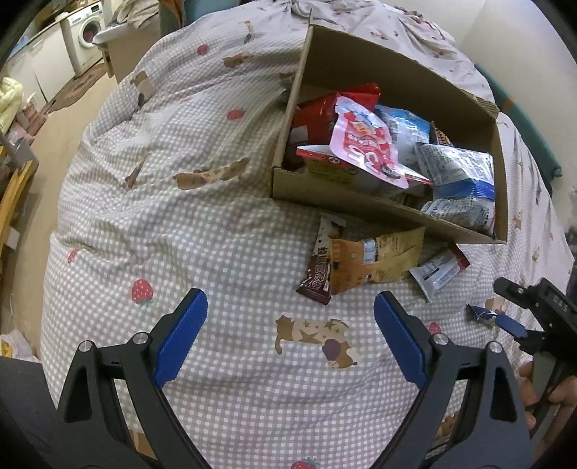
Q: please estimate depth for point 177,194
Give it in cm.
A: 18.8 centimetres.
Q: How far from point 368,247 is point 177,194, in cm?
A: 17.7 centimetres.
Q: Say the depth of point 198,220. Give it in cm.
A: 18.8 centimetres.
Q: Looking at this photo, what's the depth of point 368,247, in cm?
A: 17.6 centimetres.
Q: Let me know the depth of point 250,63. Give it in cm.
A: 29.2 centimetres.
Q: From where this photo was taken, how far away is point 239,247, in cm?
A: 19.0 centimetres.
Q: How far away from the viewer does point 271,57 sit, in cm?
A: 29.9 centimetres.
